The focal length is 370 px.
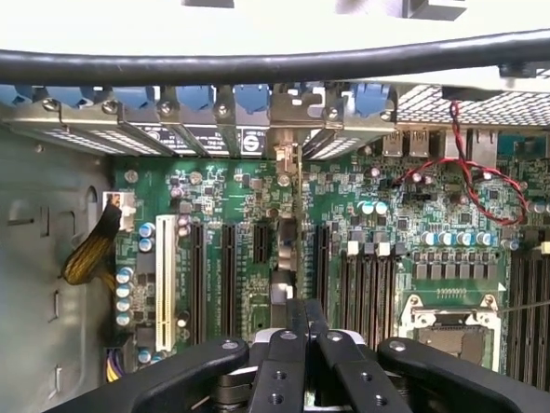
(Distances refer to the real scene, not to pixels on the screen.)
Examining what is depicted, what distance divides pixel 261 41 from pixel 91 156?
6.55 inches

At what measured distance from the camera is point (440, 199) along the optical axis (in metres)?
0.255

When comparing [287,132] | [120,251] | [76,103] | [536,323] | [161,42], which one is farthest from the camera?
[536,323]

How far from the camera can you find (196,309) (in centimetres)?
23.7

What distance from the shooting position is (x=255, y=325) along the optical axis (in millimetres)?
247

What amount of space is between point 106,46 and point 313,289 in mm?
199

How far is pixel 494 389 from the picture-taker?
8.2 centimetres

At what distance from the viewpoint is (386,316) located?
25.0cm

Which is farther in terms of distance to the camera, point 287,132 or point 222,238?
point 222,238

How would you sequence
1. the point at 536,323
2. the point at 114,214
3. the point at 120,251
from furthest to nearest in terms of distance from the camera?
the point at 536,323 > the point at 120,251 > the point at 114,214

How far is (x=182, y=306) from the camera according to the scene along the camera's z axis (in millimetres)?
242

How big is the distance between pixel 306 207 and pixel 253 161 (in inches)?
1.85

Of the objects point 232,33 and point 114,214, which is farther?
point 114,214

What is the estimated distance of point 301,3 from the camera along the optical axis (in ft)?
0.853

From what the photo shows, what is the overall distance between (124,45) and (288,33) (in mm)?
40

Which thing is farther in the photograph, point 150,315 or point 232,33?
point 150,315

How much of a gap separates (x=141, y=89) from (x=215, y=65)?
39mm

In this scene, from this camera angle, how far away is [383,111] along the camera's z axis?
0.138 m

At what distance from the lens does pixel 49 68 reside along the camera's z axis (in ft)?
0.286

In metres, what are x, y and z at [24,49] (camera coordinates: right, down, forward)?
(-0.059, -0.037, 0.086)

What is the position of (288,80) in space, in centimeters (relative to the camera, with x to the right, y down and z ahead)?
(0.4, -3.3, 9.6)

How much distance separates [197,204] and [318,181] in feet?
0.271

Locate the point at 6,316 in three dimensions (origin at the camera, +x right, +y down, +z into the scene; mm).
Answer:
(-108, 44, 145)
